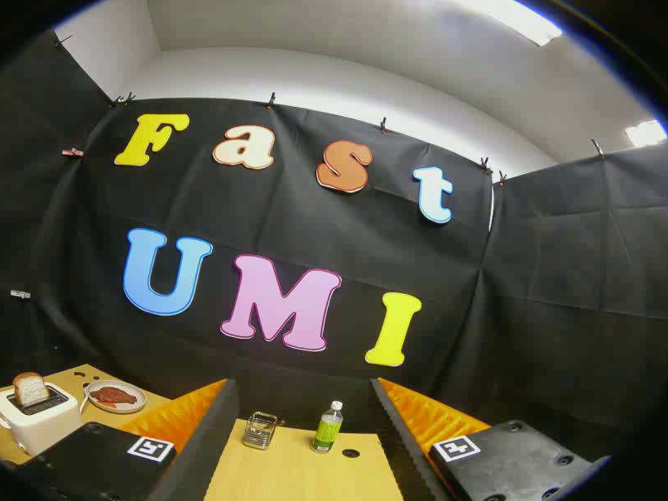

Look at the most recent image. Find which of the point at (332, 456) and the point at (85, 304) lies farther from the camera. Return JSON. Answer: {"result": "point at (85, 304)"}
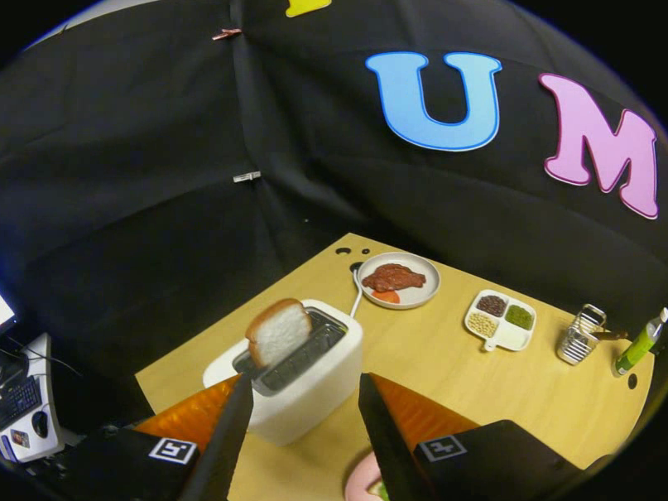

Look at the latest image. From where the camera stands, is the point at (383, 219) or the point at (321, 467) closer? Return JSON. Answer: {"result": "point at (321, 467)"}
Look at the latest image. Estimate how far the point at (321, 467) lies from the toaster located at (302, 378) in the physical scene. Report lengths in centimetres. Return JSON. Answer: {"result_cm": 19.9}
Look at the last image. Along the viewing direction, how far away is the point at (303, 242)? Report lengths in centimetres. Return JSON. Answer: {"result_cm": 108.4}
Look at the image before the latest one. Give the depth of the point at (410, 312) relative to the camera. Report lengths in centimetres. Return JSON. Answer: {"result_cm": 92.5}
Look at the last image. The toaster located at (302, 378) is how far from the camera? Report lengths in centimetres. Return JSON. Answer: {"result_cm": 26.7}
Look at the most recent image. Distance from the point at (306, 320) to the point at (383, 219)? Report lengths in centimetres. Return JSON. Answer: {"result_cm": 57.2}
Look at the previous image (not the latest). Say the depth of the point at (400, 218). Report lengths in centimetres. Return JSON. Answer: {"result_cm": 96.8}
